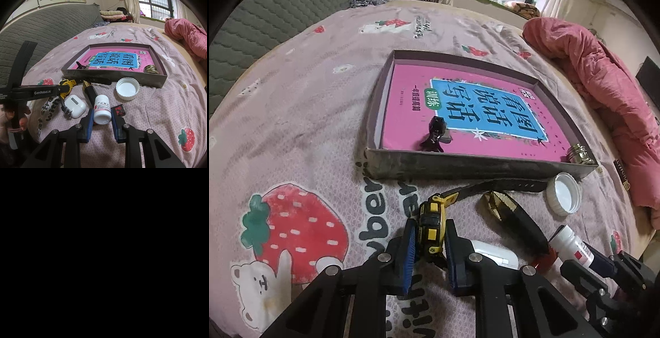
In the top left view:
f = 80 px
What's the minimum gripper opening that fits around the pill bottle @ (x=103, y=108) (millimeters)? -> 24 mm
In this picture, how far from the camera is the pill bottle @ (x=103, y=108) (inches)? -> 4.2 in
